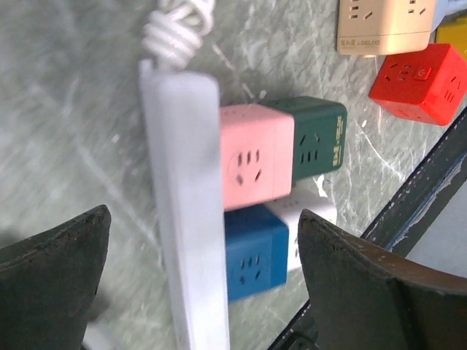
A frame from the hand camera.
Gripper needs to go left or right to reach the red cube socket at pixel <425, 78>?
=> right
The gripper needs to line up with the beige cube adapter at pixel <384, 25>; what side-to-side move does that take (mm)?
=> right by 134
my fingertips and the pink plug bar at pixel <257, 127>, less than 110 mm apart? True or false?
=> True
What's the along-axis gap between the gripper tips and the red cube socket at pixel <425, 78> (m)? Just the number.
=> 0.171
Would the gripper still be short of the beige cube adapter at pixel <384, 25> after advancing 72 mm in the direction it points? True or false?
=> True
